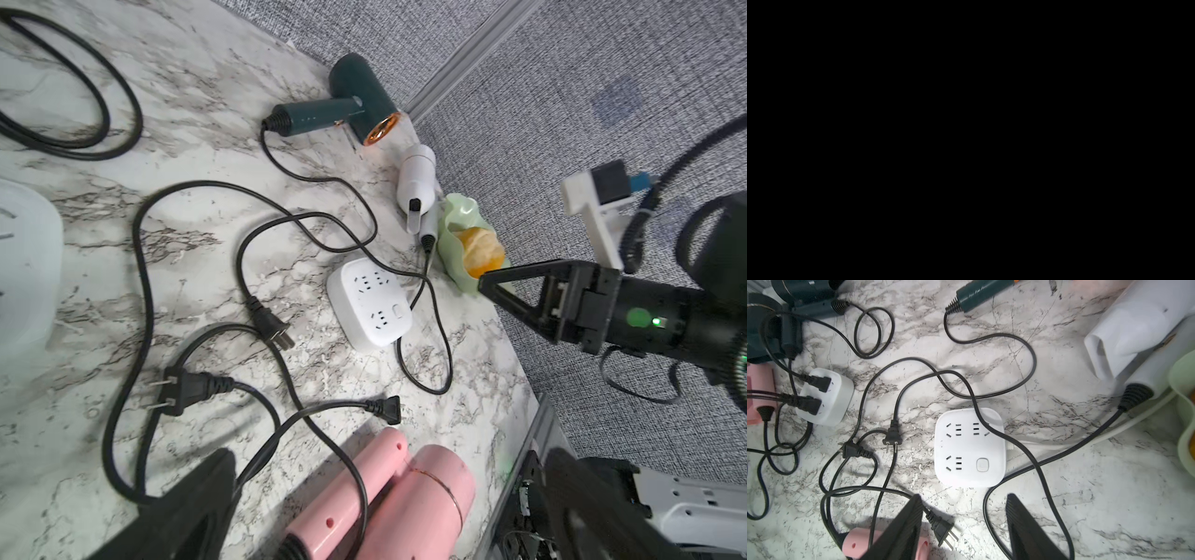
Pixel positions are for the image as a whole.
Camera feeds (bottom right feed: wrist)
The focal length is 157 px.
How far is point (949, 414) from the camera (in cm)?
23.0
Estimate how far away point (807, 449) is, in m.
0.32
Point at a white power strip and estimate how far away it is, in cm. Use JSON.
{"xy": [968, 448], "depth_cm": 21.3}
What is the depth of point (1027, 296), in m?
0.27
